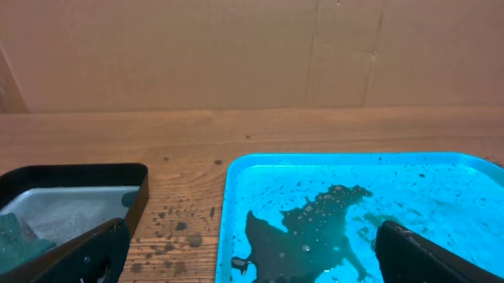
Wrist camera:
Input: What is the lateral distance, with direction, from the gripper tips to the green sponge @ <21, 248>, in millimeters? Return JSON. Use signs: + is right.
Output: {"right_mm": -241}
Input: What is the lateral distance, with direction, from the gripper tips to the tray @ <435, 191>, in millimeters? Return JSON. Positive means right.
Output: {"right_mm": 257}
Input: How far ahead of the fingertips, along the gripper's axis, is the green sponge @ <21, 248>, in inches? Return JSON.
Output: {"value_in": 4.6}
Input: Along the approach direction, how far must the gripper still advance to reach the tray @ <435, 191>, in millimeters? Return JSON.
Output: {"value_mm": 220}
